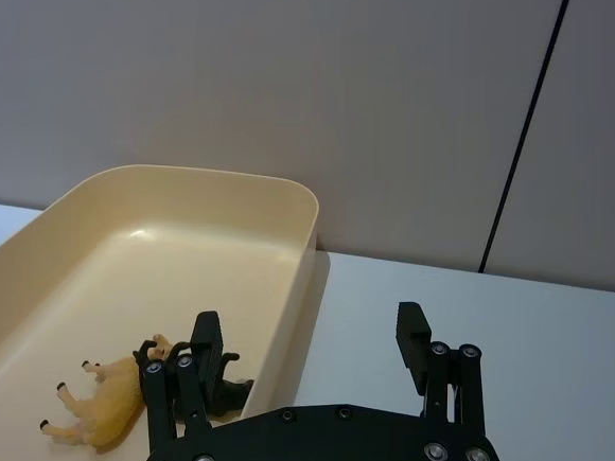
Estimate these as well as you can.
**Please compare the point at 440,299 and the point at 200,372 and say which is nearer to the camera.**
The point at 200,372

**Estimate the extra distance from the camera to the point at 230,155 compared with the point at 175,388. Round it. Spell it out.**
Twenty-six centimetres

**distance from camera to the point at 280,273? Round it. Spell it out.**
Forty-one centimetres

